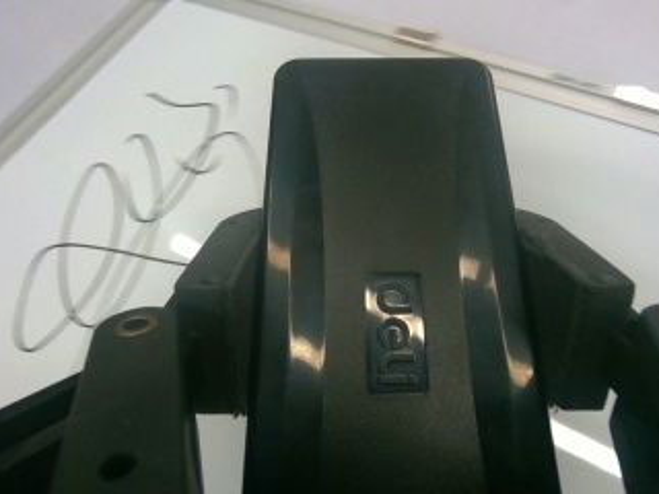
1. Quick check: how far is pixel (x=517, y=132) from pixel (x=501, y=439), in millimetres?
149 mm
2. I need to know if pixel (x=281, y=143) is closer than 170 mm to the camera. Write 1 for yes and 0 for no.
1
3. distance camera pixel (x=95, y=52)
In millimetres, please.
245 mm
4. Which is closer to where the photo was taken from, pixel (x=192, y=36) or pixel (x=31, y=340)?
Pixel (x=31, y=340)
5. So how far is pixel (x=281, y=143) from pixel (x=176, y=256), in millimetres?
108 mm
6. Need depth of pixel (x=517, y=132) from the camera. In millimetres, please.
181 mm
7. Looking at this photo, what's the depth of pixel (x=501, y=439), in millimetres?
65 mm
